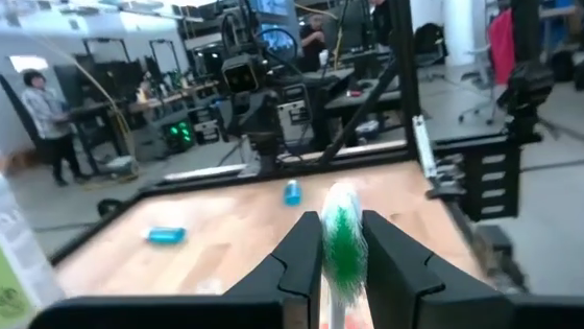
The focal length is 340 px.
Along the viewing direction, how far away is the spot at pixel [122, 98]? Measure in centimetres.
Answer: 486.4 centimetres
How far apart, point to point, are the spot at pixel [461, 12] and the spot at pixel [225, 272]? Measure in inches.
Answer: 215.4 inches
